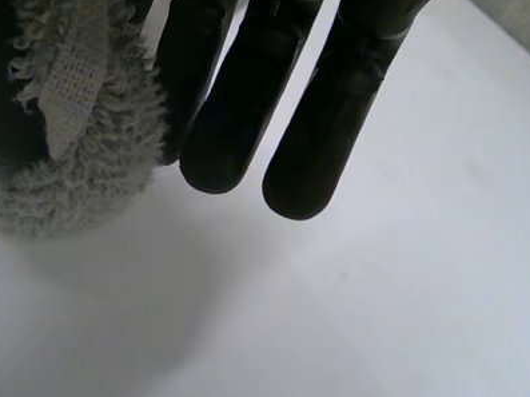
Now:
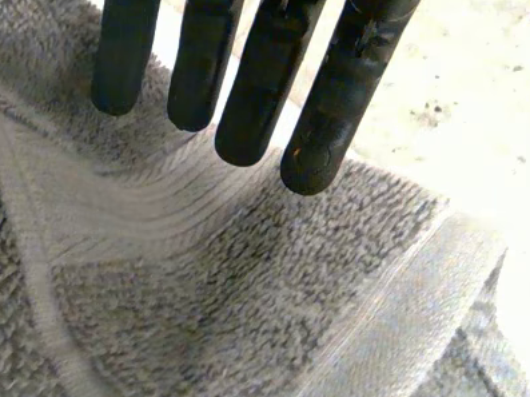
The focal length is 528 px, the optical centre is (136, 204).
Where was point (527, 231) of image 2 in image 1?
out of view
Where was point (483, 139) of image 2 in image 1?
out of view
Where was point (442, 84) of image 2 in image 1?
out of view
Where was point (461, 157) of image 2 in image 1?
out of view
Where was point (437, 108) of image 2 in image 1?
out of view
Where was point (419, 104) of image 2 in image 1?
out of view
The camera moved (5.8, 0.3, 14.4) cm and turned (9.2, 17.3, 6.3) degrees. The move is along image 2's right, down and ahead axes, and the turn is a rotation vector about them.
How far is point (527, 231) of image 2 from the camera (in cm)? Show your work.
In image 1: out of view, so can't triangulate
Estimated depth ≈ 46.5 cm
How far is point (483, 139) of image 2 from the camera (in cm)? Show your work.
In image 1: out of view, so can't triangulate
Estimated depth ≈ 47.0 cm
